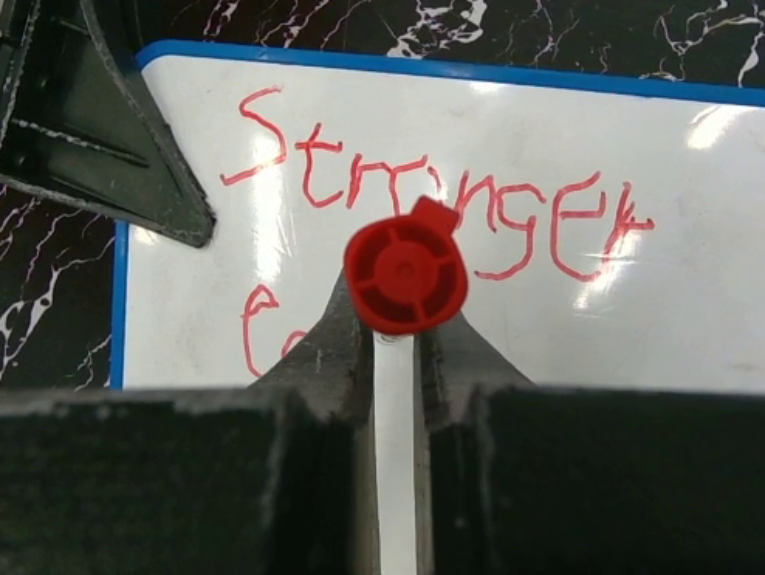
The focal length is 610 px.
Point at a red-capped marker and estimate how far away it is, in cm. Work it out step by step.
Pixel: (404, 268)
Opposite edges: (398, 216), (413, 334)
Size in pixels = √((413 - 398)² + (334 - 216)²) = 119 px
Actual size ≈ 1.6 cm
Distance = focal length · actual size / size in pixels = 610 · 1.6 / 119 = 8.2 cm
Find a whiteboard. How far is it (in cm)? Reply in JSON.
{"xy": [686, 237], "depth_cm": 20.5}
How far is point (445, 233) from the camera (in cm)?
8.2
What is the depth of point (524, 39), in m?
0.441
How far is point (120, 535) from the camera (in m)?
0.029
